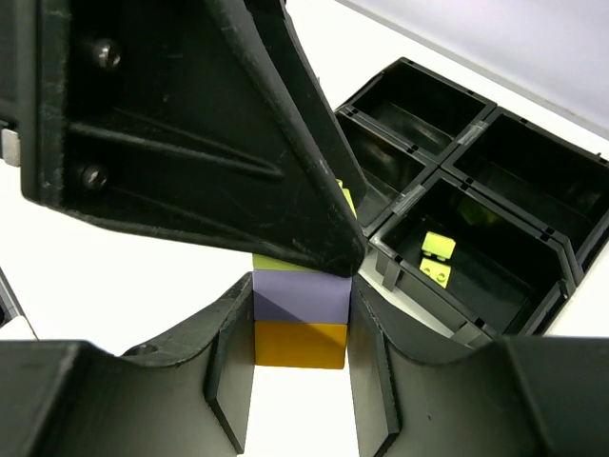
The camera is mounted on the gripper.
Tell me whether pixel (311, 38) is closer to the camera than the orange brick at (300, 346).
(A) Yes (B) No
(B) No
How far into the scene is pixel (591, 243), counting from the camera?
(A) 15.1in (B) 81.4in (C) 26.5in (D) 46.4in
(A) 15.1in
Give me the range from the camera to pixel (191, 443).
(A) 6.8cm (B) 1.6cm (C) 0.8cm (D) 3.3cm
(A) 6.8cm
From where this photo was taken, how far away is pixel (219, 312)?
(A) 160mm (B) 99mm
(B) 99mm
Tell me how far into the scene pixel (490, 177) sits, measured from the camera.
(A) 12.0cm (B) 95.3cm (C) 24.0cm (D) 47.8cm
(D) 47.8cm
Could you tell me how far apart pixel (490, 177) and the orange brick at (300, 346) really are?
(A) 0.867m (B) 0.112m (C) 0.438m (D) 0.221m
(C) 0.438m
